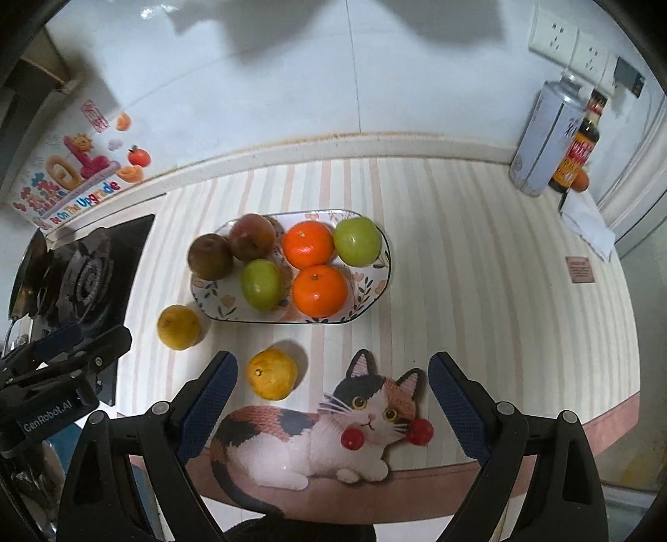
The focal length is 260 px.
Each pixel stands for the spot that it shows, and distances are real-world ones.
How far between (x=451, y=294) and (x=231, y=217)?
364mm

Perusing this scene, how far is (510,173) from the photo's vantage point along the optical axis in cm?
36.7

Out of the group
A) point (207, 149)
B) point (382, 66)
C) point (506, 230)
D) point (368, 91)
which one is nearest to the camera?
point (382, 66)

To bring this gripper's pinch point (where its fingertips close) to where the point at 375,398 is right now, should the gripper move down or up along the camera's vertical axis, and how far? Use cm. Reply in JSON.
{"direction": "down", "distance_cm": 9.7}

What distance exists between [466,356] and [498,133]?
39.3 cm

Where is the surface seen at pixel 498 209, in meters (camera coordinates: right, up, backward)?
(0.277, 0.124, -0.350)

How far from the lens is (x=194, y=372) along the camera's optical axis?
0.316 m

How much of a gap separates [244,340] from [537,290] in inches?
16.83

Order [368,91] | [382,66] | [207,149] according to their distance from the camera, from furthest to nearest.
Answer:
[207,149] → [368,91] → [382,66]

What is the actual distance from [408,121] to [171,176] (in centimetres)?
47.8

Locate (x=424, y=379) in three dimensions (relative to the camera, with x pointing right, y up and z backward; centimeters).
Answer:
(11.0, -11.3, -27.8)

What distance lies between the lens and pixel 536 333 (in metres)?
0.270

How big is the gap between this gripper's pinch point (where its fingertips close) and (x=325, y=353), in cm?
18.3

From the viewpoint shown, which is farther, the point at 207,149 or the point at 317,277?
the point at 207,149

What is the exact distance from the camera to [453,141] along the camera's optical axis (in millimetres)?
368

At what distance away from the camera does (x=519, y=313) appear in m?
0.285

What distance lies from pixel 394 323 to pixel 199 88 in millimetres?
454

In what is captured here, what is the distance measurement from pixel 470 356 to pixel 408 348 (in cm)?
8.3

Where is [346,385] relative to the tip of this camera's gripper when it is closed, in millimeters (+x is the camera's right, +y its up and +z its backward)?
(16, -83, -159)

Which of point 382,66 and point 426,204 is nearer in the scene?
point 382,66

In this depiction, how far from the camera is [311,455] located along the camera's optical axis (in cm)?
25.9

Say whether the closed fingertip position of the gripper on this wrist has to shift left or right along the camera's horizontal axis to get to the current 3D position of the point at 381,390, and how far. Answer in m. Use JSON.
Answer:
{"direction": "right", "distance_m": 0.057}

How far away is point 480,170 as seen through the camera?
384mm

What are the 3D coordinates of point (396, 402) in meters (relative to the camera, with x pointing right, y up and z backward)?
(0.076, -0.138, -0.272)

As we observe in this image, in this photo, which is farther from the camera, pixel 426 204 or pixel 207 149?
pixel 207 149

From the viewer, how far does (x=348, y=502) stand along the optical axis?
8.97 inches

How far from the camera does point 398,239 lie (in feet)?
1.152
